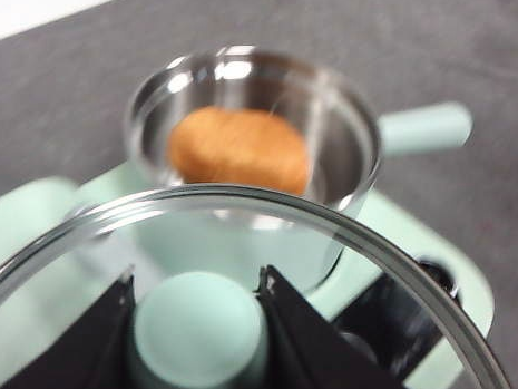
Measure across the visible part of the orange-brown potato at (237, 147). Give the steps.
Physical size: about 8.7 cm
Endpoints: (170, 140), (308, 155)
Size in the image = sqrt((308 - 170)^2 + (155 - 140)^2) = 139 px
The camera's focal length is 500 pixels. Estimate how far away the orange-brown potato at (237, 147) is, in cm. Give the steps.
Distance = focal length * physical size / size in the image = 500 * 8.7 / 139 = 31.3 cm
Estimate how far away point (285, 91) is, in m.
0.371
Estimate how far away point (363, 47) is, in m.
0.637
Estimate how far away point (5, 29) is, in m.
0.619
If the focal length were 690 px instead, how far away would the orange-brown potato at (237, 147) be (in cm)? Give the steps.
Distance = focal length * physical size / size in the image = 690 * 8.7 / 139 = 43.2 cm
